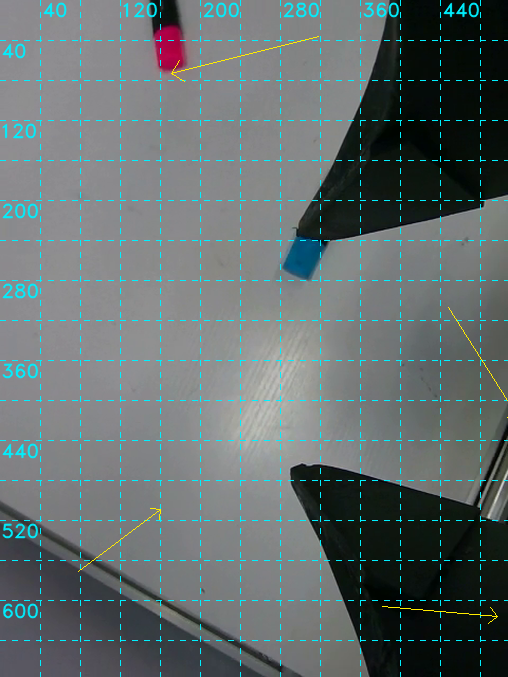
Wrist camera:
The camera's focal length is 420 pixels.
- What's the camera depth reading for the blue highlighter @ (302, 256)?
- The blue highlighter @ (302, 256) sits about 35.5 centimeters away.
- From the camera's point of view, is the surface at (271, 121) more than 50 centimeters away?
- no
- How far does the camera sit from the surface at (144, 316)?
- I'd say 38.3 centimeters.
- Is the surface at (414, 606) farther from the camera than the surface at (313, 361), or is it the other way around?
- The surface at (313, 361), by depth.
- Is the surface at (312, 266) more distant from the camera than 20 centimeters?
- yes
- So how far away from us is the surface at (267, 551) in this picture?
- Estimated at 35.0 centimeters.
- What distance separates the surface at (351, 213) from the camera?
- 11.7 centimeters or so.
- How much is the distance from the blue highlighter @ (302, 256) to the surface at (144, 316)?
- My estimate is 15.3 centimeters.
